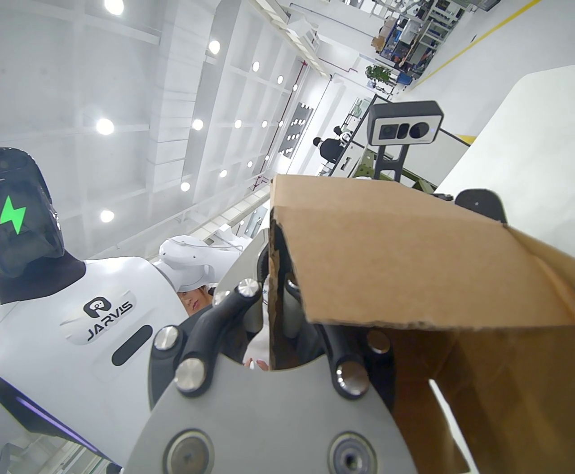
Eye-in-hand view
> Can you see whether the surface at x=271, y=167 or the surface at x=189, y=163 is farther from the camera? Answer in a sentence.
Of the pair the surface at x=271, y=167 and the surface at x=189, y=163, the one farther out is the surface at x=271, y=167.
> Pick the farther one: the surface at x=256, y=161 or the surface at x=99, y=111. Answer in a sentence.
Of the surface at x=256, y=161 and the surface at x=99, y=111, the one with the larger depth is the surface at x=256, y=161.
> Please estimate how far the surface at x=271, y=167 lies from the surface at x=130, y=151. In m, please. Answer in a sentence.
The distance separating the surface at x=271, y=167 and the surface at x=130, y=151 is roughly 3.70 metres.
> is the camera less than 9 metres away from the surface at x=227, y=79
yep
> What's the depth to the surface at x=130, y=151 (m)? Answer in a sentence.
Seen from the camera, the surface at x=130, y=151 lies at a depth of 3.68 metres.
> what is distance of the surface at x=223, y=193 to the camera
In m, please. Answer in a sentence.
The camera sees the surface at x=223, y=193 at a depth of 5.95 metres.
